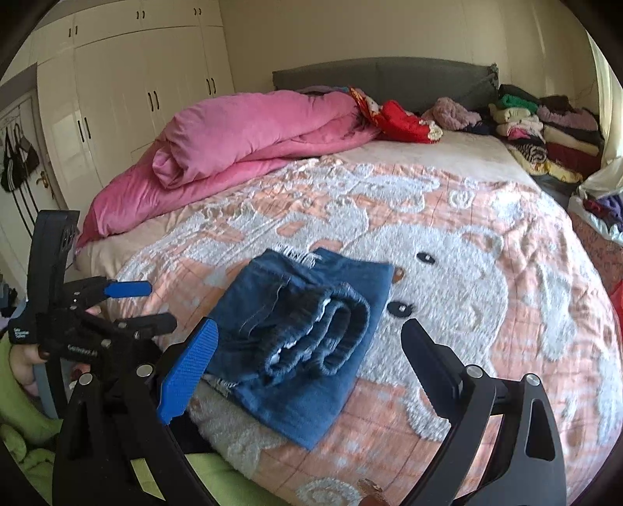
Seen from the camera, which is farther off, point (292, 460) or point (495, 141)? point (495, 141)
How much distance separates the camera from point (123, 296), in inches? 8.1 inches
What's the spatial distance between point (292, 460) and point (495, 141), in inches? 67.0 inches
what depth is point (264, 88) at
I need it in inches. 88.6 inches
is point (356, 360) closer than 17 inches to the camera yes
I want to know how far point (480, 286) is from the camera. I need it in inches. 10.2 inches
